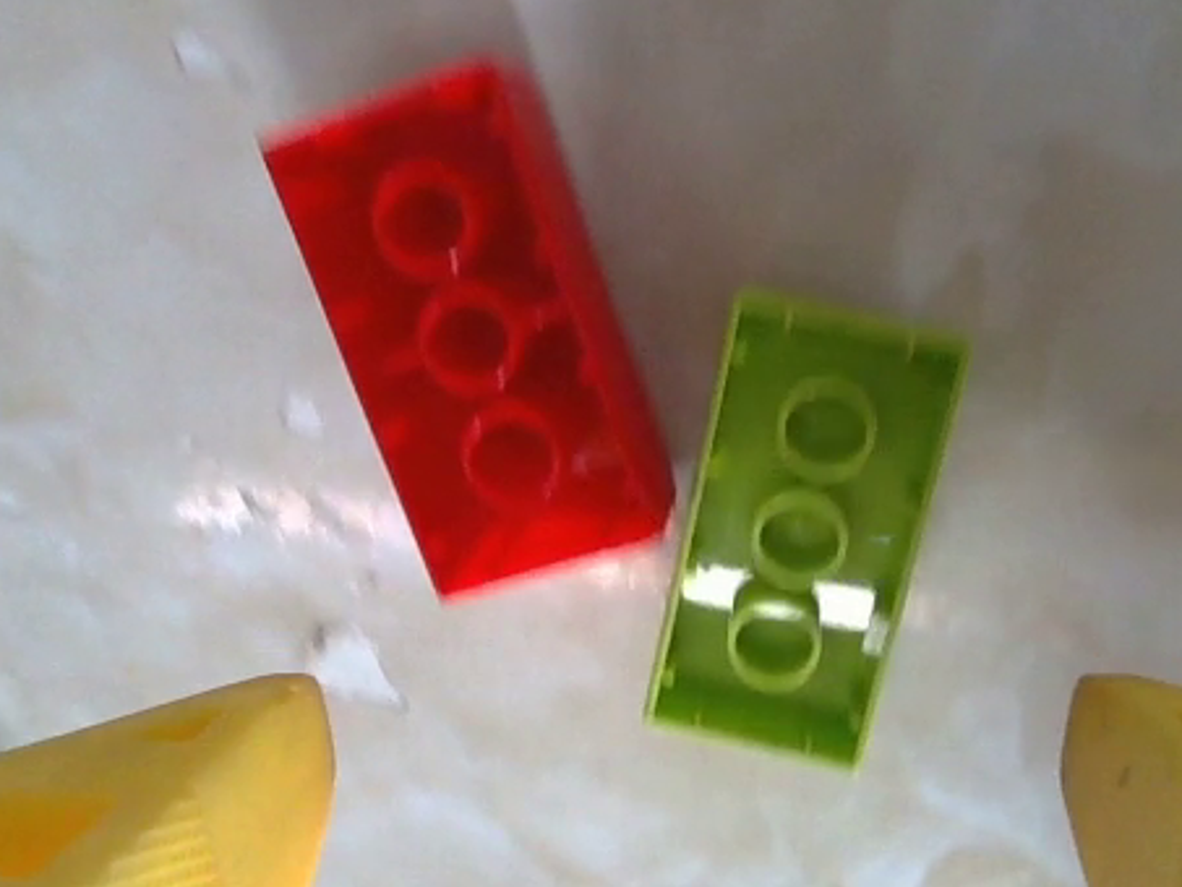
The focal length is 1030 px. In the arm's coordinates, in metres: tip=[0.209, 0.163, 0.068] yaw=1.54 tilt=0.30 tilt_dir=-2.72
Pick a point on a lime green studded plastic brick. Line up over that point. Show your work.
Lime green studded plastic brick: pixel (833, 400)
Spot straight below the gripper: (743, 530)
Error right in the image ≈ 0.011 m
Error up in the image ≈ 0.018 m
Image right, in the arm's axes = (cos(yaw), sin(yaw)) = (cos(1.54), sin(1.54)) = (0.031, 1.000)
Image up, in the arm's axes = (-sin(yaw), cos(yaw)) = (-1.000, 0.031)
Move = error right × image right + error up × image up = 0.011 × (0.031, 1.000) + 0.018 × (-1.000, 0.031) = (-0.018, 0.012) m
Goal = tip + move = (0.209, 0.163) + (-0.018, 0.012) = (0.191, 0.175) m
Length of the move = √((-0.018)² + 0.012²) = 0.022 m
Lined up already (within 0.02 m)? 0.022 ≥ 0.02, so no
